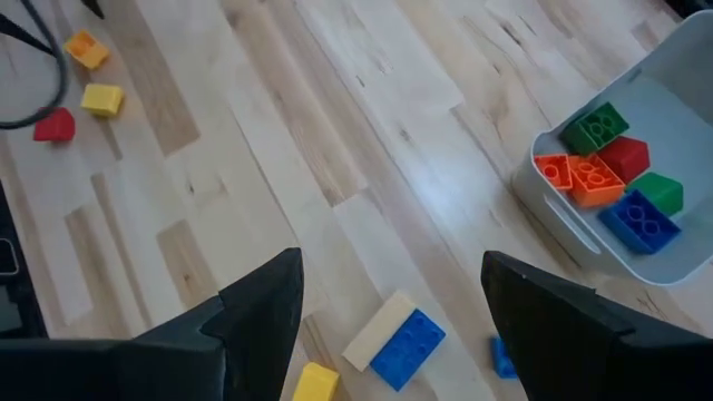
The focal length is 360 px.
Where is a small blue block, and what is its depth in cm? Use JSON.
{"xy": [412, 344], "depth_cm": 30.9}
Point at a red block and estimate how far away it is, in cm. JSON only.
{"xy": [625, 154], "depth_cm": 32.1}
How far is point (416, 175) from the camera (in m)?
0.360
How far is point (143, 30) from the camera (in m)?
0.440
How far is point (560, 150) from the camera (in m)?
0.343
